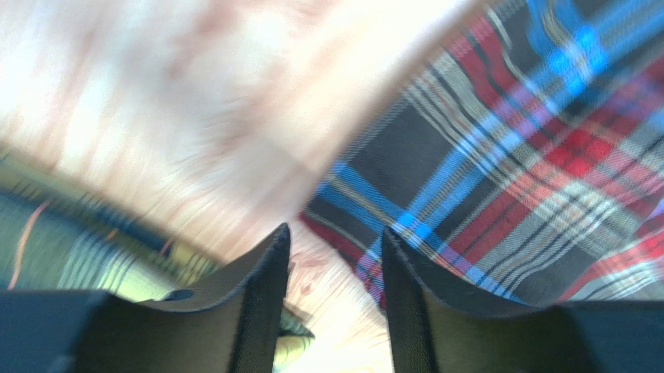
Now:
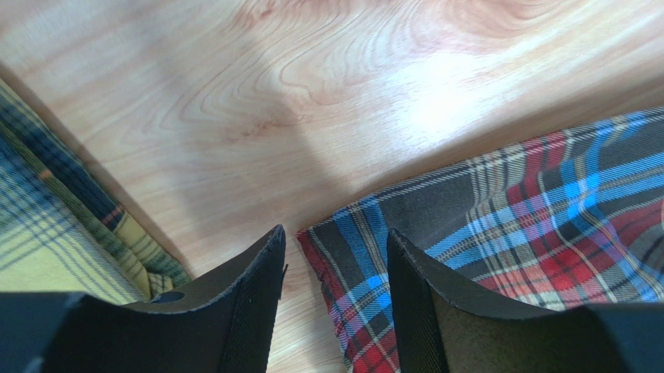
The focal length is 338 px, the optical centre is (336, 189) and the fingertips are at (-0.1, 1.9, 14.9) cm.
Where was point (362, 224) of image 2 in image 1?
[345, 187]
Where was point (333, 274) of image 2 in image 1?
[344, 239]
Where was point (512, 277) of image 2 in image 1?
[523, 183]
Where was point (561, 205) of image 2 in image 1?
[558, 86]
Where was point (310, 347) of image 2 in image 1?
[368, 309]
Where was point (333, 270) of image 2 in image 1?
[343, 236]
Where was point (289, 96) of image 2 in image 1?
[235, 111]
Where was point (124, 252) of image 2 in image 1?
[180, 269]
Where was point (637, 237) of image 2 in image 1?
out of view
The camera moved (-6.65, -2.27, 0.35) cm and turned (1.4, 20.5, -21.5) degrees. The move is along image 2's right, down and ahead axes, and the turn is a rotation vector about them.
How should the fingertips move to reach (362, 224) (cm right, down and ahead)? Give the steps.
Match in image 1: (345, 187)
Lens distortion: small
With the camera's turn undone = (345, 187) rotated by (-1.4, -20.5, 21.5) degrees = (221, 175)
Parallax in x = 221 - 362 = -141 px
Pixels from centre = 221 - 336 = -115 px
Depth = (focal length * move right - pixels from centre * move ahead) / parallax = (338 * (-6.65) - (-115) * 0.35) / (-141) = (-2247.7 - (-40.25)) / (-141) = -2207.45 / (-141) = 15.7 cm
Right of the camera = (x - centre x) * depth / focal length = (362 - 336) * 15.7 / 338 = 1.2 cm
Down from the camera = (y - centre y) * depth / focal length = (224 - 189) * 15.7 / 338 = 1.6 cm
From the fingertips = (right, down, depth) - fingertips = (1.2, 1.6, 15.7) - (-0.1, 1.9, 14.9) = (1.3, -0.3, 0.8) cm
Between the fingers? maybe
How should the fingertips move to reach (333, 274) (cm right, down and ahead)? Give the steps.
Match in image 1: (344, 239)
Lens distortion: small
With the camera's turn undone = (344, 239) rotated by (-1.4, -20.5, 21.5) degrees = (199, 227)
Parallax in x = 199 - 333 = -134 px
Pixels from centre = 199 - 336 = -137 px
Depth = (focal length * move right - pixels from centre * move ahead) / parallax = (338 * (-6.65) - (-137) * 0.35) / (-134) = (-2247.7 - (-47.95)) / (-134) = -2199.75 / (-134) = 16.4 cm
Right of the camera = (x - centre x) * depth / focal length = (333 - 336) * 16.4 / 338 = -0.1 cm
Down from the camera = (y - centre y) * depth / focal length = (274 - 189) * 16.4 / 338 = 4.1 cm
From the fingertips = (right, down, depth) - fingertips = (-0.1, 4.1, 16.4) - (-0.1, 1.9, 14.9) = (0.0, 2.2, 1.5) cm
Between the fingers? no
